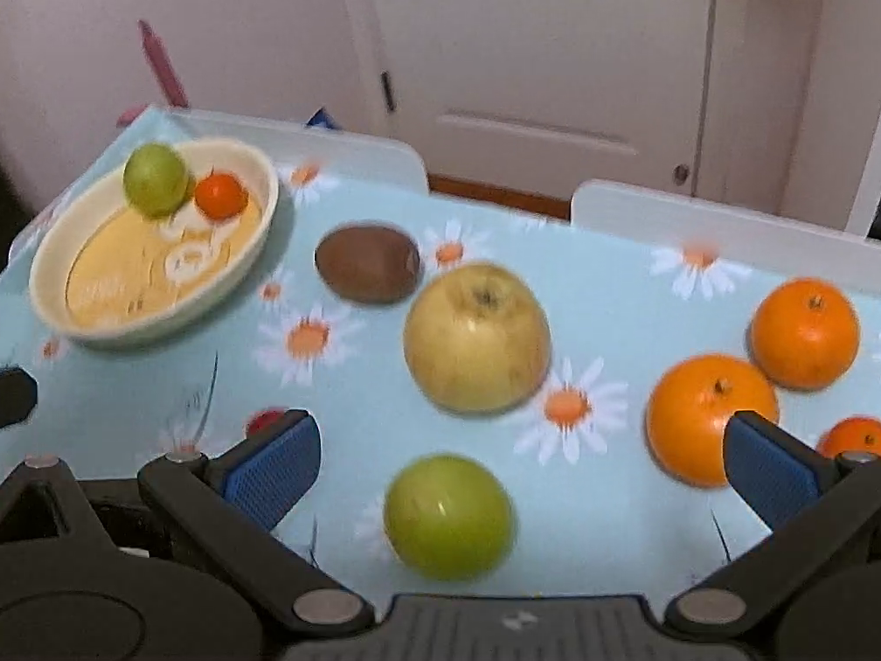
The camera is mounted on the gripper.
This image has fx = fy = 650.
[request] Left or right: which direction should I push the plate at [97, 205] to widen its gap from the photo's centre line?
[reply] Left.
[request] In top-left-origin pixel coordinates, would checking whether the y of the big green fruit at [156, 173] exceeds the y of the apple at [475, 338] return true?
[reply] No.
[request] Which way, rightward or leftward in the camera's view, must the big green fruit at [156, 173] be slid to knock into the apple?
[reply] Rightward.
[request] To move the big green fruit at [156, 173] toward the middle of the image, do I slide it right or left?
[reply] Right.
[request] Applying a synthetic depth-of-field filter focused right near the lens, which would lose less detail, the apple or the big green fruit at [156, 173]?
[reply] The apple.
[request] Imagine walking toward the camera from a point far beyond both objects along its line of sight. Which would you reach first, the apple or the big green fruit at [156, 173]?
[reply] The big green fruit.
